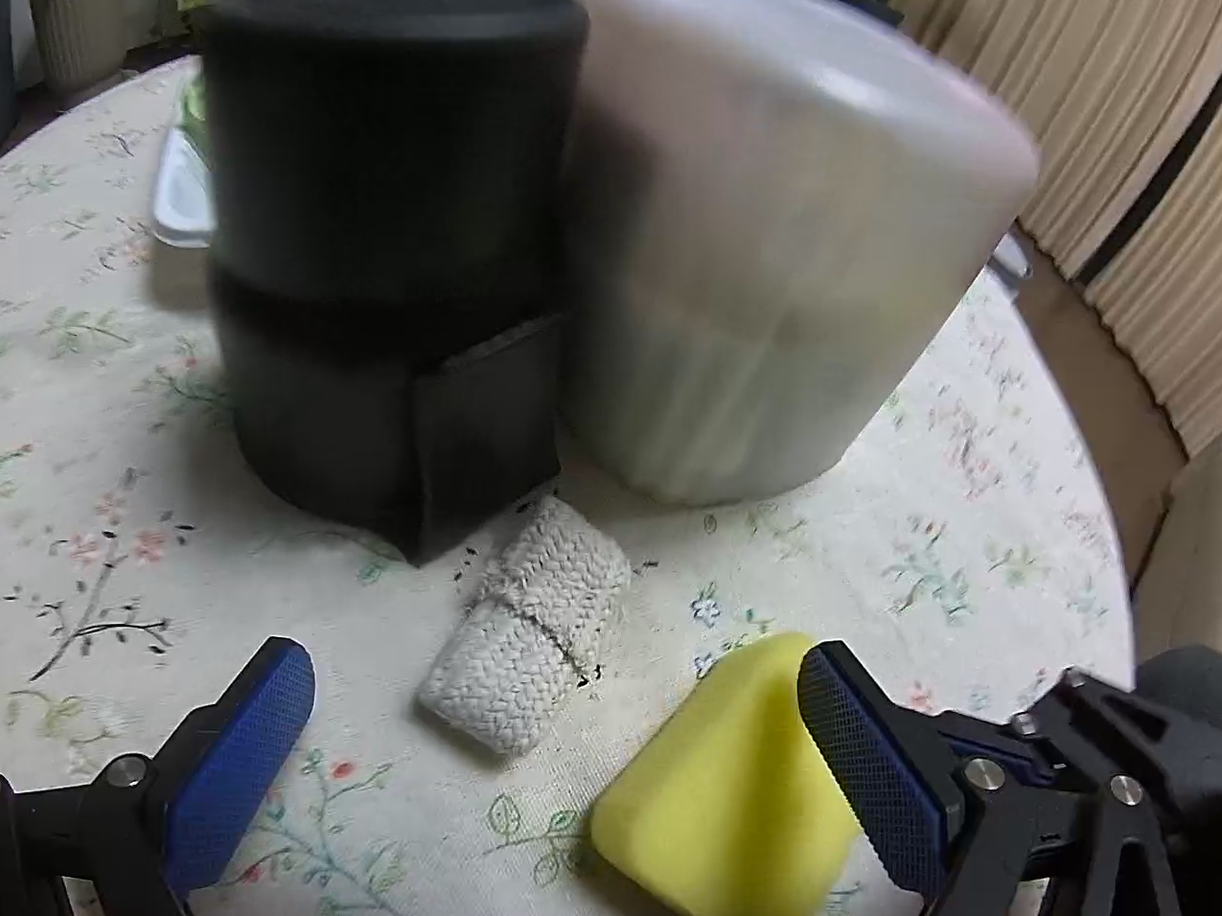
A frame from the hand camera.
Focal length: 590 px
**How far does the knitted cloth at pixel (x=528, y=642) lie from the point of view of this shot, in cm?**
around 11 cm

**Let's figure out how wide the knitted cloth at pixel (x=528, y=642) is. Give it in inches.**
around 1 in

